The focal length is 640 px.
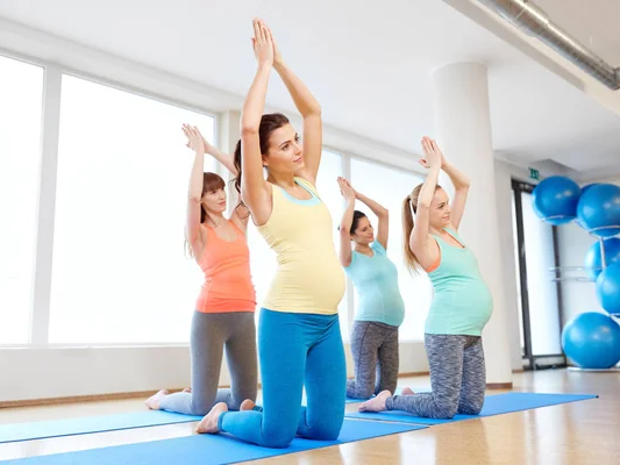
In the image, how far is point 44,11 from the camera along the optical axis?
4.08 meters

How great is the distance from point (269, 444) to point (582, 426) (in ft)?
4.17

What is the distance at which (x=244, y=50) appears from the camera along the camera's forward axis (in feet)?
15.3

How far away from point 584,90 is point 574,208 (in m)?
1.70

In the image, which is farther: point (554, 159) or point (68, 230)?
point (554, 159)

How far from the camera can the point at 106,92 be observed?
495 cm

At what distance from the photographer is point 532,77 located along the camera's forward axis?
5263mm

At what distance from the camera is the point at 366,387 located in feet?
12.3

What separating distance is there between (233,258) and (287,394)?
1.18 meters

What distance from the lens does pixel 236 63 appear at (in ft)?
15.9

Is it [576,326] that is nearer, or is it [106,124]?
[106,124]

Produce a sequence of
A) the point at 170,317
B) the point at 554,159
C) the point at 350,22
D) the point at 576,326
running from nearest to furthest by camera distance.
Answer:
the point at 350,22, the point at 170,317, the point at 576,326, the point at 554,159

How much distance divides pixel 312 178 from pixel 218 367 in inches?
45.4

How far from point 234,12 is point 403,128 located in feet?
8.90

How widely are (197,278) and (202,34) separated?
6.56 ft

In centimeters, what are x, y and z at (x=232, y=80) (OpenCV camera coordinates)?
(-63, -122, 515)

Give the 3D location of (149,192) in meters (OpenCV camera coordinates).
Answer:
(-1.27, -0.32, 5.07)

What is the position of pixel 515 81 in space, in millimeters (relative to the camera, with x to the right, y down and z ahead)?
(1743, -1276, 5359)

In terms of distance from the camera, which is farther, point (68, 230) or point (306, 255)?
point (68, 230)

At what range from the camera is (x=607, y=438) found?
2.17 meters

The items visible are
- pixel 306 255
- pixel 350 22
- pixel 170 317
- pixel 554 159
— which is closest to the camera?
pixel 306 255

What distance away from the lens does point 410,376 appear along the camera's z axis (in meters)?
6.59

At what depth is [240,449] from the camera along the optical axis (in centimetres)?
211
